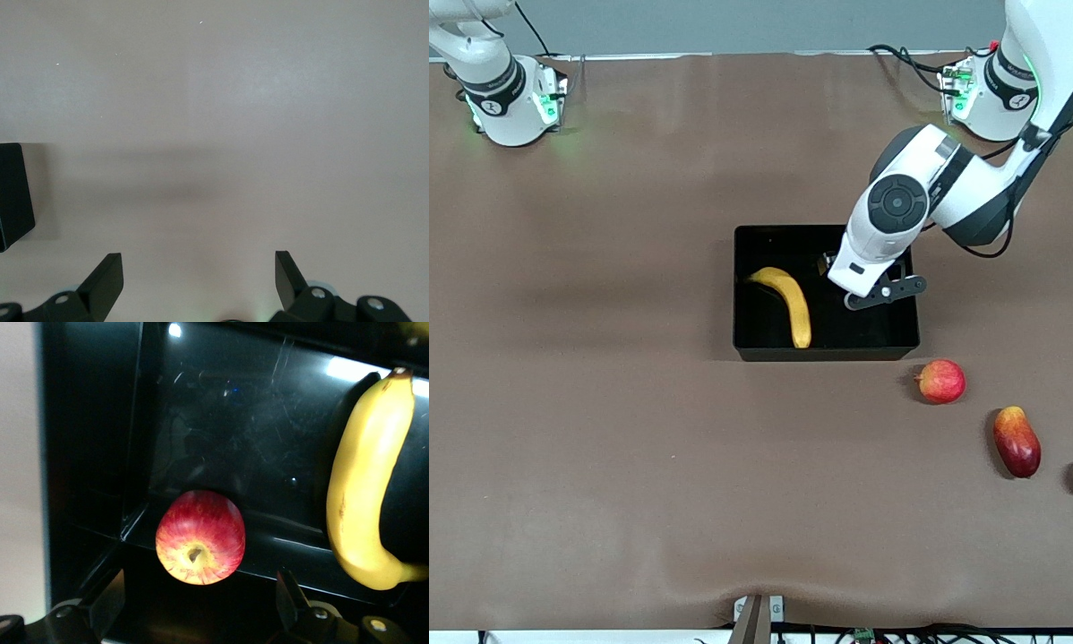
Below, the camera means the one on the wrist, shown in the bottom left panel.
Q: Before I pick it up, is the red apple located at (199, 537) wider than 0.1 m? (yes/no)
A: no
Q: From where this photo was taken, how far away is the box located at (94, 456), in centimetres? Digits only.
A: 18.2
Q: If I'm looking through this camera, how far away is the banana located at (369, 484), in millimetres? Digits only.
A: 185
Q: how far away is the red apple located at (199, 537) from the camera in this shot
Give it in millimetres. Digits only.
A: 188
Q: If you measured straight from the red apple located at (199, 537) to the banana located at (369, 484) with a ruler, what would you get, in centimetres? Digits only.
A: 12.7
